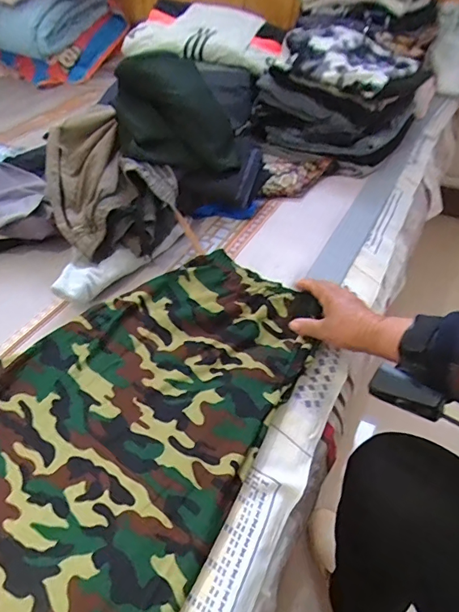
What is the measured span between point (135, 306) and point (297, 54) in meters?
0.618

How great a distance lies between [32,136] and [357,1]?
2.787ft

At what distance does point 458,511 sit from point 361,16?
112.1 cm

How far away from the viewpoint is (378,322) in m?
0.486

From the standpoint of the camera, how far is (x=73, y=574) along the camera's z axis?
372 millimetres

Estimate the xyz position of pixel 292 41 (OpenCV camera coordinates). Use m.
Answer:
(0.124, -0.522, 0.870)

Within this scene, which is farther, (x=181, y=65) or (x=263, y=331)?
(x=181, y=65)

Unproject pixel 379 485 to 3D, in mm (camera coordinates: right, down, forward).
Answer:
(156, 186, 458)

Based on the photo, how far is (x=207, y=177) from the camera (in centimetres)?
72.6

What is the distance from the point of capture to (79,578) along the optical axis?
1.212 feet

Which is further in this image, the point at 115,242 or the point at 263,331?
the point at 115,242

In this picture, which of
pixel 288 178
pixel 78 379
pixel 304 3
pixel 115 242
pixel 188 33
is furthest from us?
pixel 304 3

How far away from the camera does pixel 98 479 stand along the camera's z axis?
1.408 ft

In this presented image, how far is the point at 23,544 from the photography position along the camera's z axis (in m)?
0.388

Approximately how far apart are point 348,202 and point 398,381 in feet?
1.500

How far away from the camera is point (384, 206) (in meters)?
0.766

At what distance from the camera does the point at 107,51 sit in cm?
146.8

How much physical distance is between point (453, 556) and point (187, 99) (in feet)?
2.308

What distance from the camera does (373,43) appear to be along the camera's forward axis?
102.7 cm

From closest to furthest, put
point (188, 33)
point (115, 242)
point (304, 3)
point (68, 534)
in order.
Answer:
point (68, 534)
point (115, 242)
point (188, 33)
point (304, 3)

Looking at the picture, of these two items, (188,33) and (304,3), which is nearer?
(188,33)

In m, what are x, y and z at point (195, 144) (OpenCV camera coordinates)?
(-0.054, -0.258, 0.705)

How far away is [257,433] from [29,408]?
256mm
